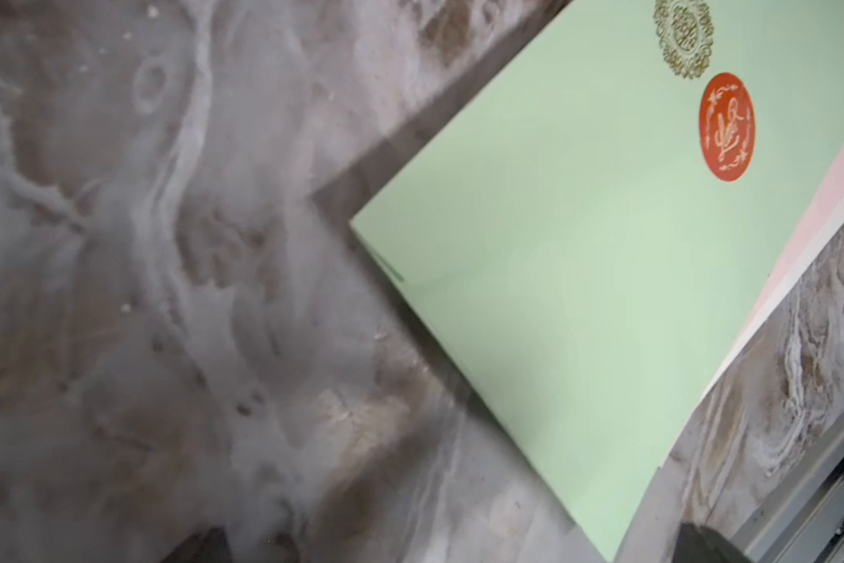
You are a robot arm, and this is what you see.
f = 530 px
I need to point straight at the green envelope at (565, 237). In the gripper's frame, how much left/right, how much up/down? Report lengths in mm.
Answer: 29 to the right; 30 up
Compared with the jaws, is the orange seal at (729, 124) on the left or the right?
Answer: right
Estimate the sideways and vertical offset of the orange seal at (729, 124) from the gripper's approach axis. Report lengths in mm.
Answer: 89 to the right; 46 up
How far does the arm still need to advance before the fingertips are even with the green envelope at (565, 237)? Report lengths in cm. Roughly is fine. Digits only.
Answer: 6
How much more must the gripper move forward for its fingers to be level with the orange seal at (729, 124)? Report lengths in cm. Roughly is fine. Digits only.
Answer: 11
